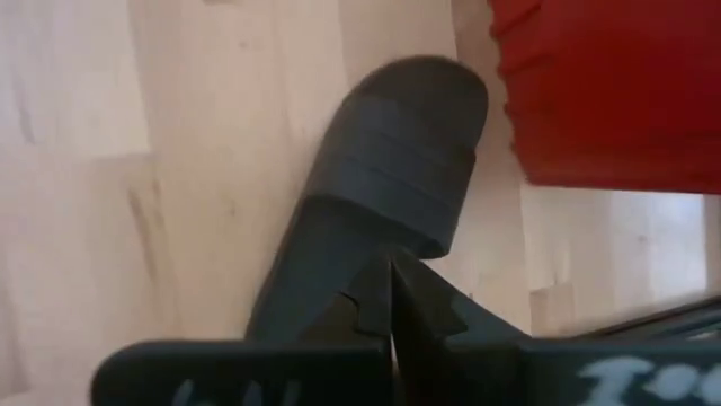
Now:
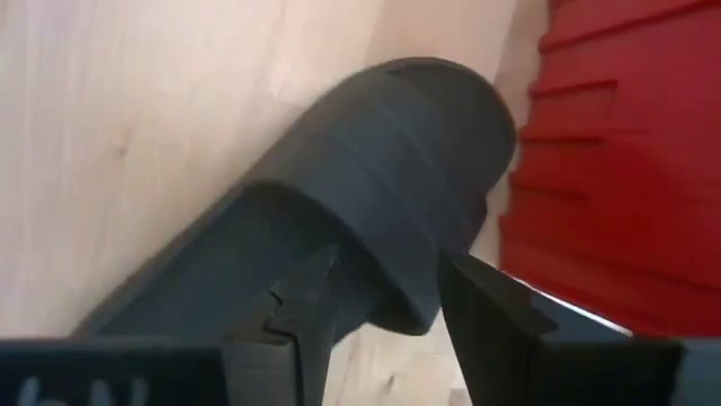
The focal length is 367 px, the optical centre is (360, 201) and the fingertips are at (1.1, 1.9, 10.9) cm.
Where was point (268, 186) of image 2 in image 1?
[313, 198]
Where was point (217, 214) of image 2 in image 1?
[294, 225]
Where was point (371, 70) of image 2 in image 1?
[353, 92]
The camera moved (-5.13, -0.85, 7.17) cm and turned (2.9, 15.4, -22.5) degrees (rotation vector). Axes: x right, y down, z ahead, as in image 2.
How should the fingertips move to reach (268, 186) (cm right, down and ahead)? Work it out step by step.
Same point in image 1: (313, 198)
Lens distortion: small
Without the rotation = (313, 198) rotated by (-2.9, -15.4, 22.5) degrees = (211, 177)
Shift in x = 211 - 268 = -57 px
Pixels from centre = 211 - 360 = -149 px
Depth = (focal length × move right - pixels from centre × move ahead) / shift = (367 × (-5.13) - (-149) × 7.17) / (-57) = (-1882.71 - (-1068.33)) / (-57) = -814.38 / (-57) = 14.3 cm
Right of the camera = (x - centre x) × depth / focal length = (268 - 360) × 14.3 / 367 = -3.6 cm
Down from the camera = (y - centre y) × depth / focal length = (186 - 201) × 14.3 / 367 = -0.6 cm
From the fingertips = (right, down, depth) - fingertips = (-3.6, -0.6, 14.3) - (1.1, 1.9, 10.9) = (-4.7, -2.5, 3.4) cm
Would the fingertips close on that exact spot? no
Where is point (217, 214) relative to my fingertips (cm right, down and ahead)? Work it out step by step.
Same point in image 1: (294, 225)
Lens distortion: small
Without the rotation = (294, 225) rotated by (-2.9, -15.4, 22.5) degrees = (178, 196)
Shift in x = 178 - 217 = -39 px
Pixels from centre = 178 - 360 = -182 px
Depth = (focal length × move right - pixels from centre × move ahead) / shift = (367 × (-5.13) - (-182) × 7.17) / (-39) = (-1882.71 - (-1304.94)) / (-39) = -577.77 / (-39) = 14.8 cm
Right of the camera = (x - centre x) × depth / focal length = (217 - 360) × 14.8 / 367 = -5.8 cm
Down from the camera = (y - centre y) × depth / focal length = (214 - 201) × 14.8 / 367 = 0.5 cm
From the fingertips = (right, down, depth) - fingertips = (-5.8, 0.5, 14.8) - (1.1, 1.9, 10.9) = (-6.9, -1.4, 3.9) cm
Would the fingertips close on that exact spot? no
